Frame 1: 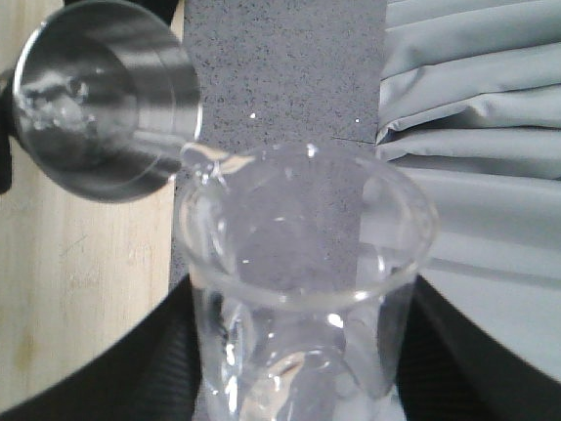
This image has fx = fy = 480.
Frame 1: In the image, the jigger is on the left.
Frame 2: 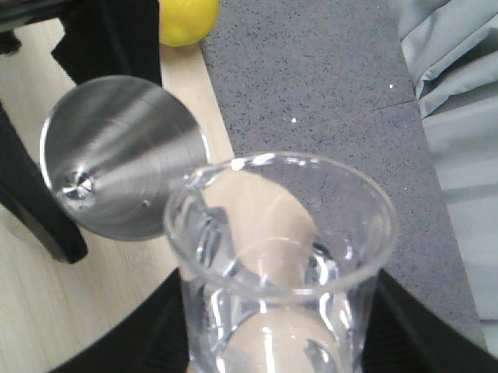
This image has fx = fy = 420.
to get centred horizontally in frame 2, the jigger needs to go right.
